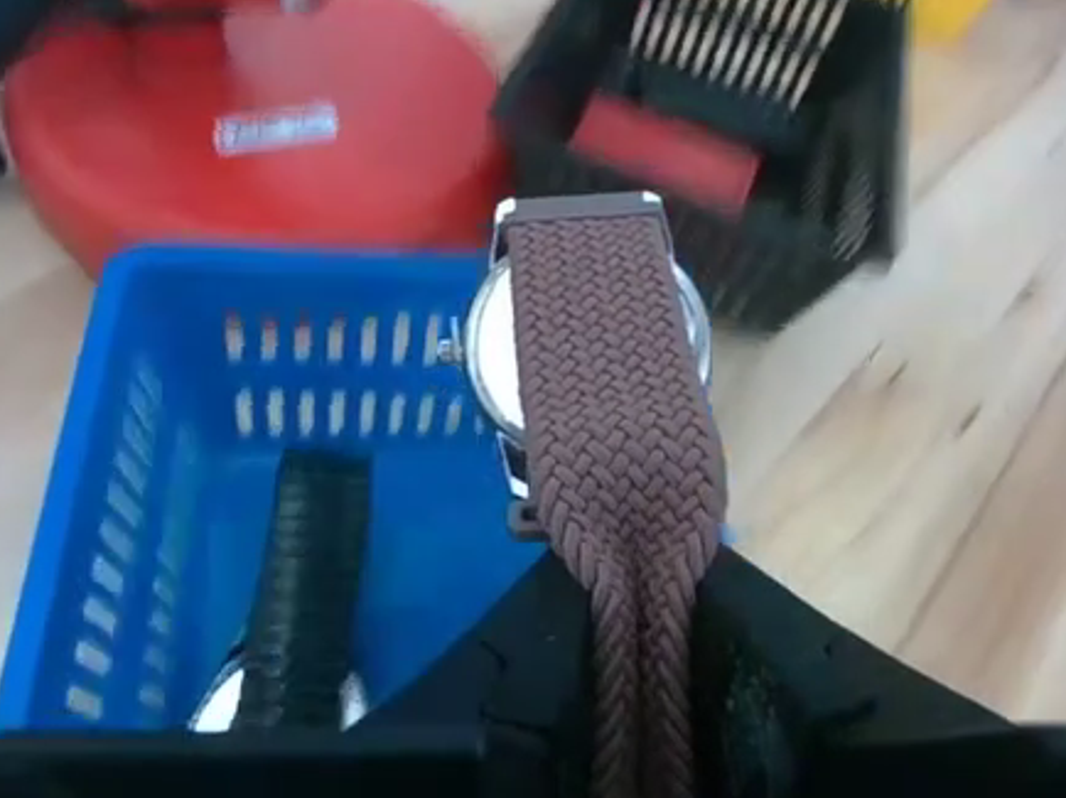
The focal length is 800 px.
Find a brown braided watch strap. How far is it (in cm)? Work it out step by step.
Location: (605, 391)
Endpoints: (547, 534), (722, 515)
Size in the image = √((722 − 547)² + (534 − 515)²) = 176 px
Actual size ≈ 2.0 cm
Depth = focal length × actual size ÷ size in the image = 800 × 2.0 ÷ 176 = 9.1 cm
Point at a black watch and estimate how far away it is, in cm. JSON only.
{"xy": [298, 575], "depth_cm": 15.3}
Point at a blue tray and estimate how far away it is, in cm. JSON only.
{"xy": [138, 465], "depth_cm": 15.3}
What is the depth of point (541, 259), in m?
0.104
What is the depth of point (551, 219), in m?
0.107
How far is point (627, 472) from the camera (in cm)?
8.9
